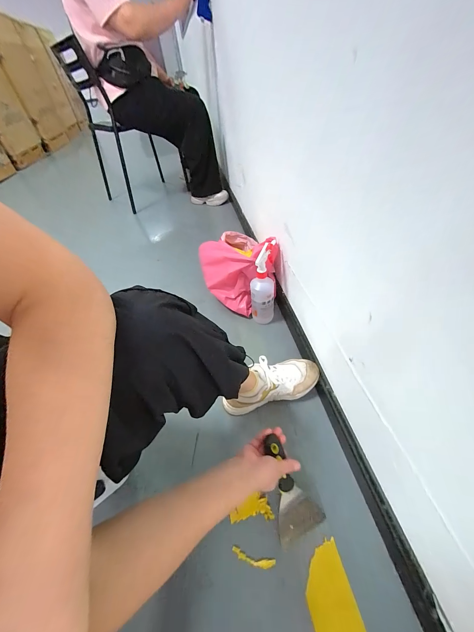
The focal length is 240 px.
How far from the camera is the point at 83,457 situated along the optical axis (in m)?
0.160

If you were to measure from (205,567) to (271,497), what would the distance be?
16.3 cm

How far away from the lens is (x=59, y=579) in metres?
0.129

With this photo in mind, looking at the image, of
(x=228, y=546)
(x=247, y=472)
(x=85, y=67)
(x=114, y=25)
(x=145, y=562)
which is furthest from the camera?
(x=85, y=67)

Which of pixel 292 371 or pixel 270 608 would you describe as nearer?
pixel 270 608

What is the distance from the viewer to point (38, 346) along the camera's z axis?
161mm

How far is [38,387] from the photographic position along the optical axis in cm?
15.6

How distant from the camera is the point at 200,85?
1624 millimetres

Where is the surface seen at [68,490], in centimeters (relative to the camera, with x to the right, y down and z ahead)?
(-10.6, 11.0, 15.0)

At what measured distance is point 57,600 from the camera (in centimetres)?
12.5

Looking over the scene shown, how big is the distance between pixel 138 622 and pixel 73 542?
17.47 inches

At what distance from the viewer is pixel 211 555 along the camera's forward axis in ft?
1.458

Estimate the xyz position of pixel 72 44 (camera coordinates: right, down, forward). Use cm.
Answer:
(-80.9, -133.6, 118.2)

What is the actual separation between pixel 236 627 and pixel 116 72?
2.037 meters

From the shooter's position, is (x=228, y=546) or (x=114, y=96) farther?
(x=114, y=96)

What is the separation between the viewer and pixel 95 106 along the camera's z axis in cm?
141.7

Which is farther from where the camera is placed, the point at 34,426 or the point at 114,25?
the point at 114,25

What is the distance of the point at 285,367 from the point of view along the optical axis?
2.007 feet

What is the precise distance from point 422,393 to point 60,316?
1.068 m

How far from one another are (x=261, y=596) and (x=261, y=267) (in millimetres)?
671

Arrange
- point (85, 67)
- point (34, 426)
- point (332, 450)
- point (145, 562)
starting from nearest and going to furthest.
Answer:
point (34, 426) → point (145, 562) → point (332, 450) → point (85, 67)

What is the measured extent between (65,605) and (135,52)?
6.232 feet

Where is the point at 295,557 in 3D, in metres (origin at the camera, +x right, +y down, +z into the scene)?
(0.105, 0.431, 0.429)
